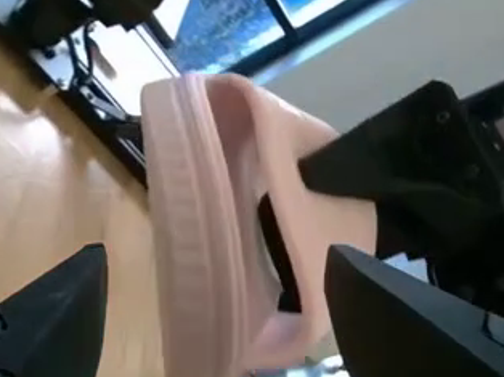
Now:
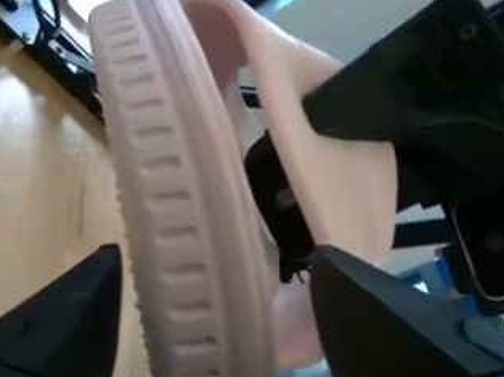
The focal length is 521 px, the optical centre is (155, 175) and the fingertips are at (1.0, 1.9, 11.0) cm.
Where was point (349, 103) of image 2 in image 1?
[337, 167]
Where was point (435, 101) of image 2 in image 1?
[412, 171]
